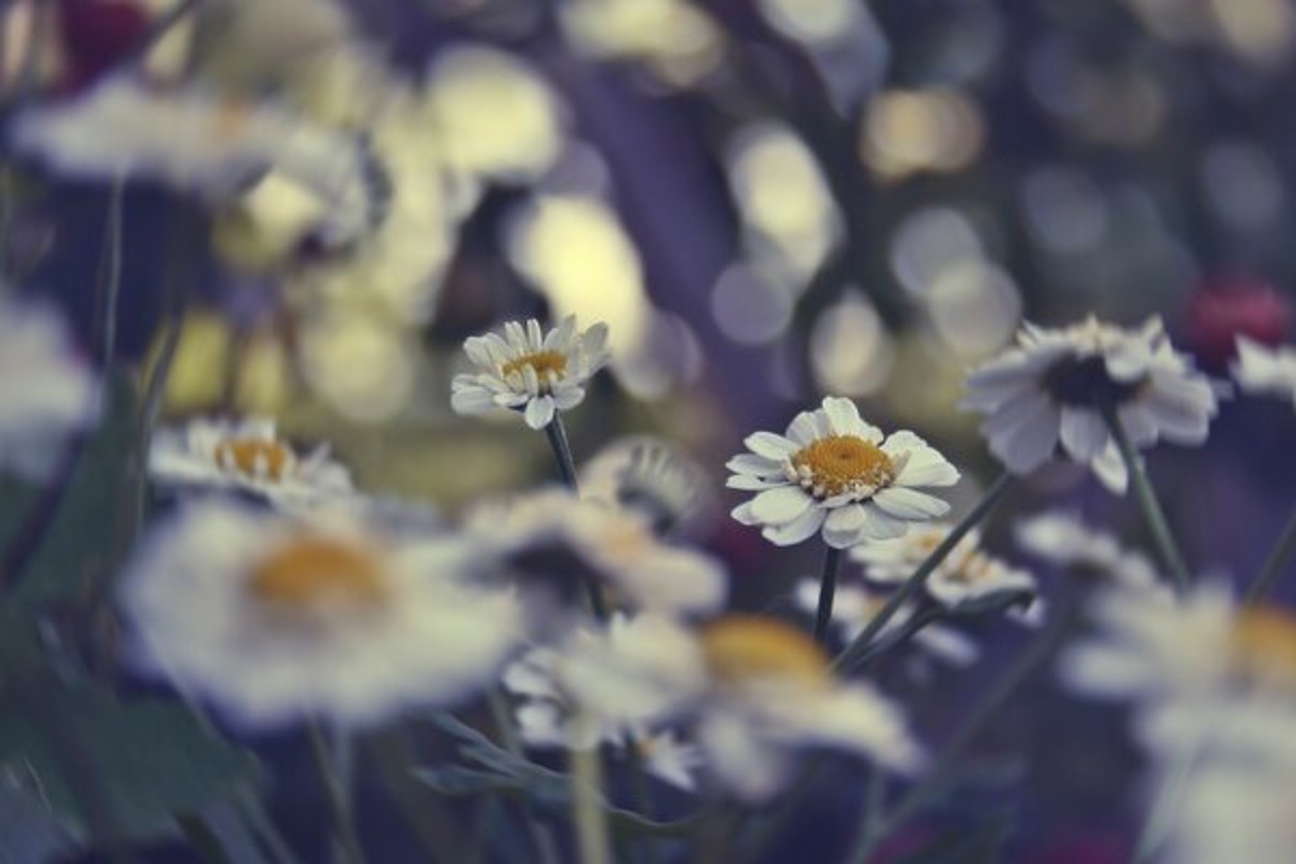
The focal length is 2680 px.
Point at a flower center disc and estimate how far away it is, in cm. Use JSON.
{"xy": [318, 575], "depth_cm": 17.8}
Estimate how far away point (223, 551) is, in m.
0.174
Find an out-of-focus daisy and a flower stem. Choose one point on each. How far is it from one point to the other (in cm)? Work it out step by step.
Out-of-focus daisy: at (312, 616), depth ≈ 17.3 cm
Flower stem: at (921, 575), depth ≈ 23.0 cm
Offset across the image ≈ 4.5 cm
Depth offset = 23.0 - 17.3 = 5.7 cm
Distance = sqrt(offset across the image^2 + depth offset^2) = sqrt(4.5^2 + 5.7^2) = 7.3 cm
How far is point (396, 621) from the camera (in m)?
0.174
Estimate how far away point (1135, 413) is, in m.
0.251
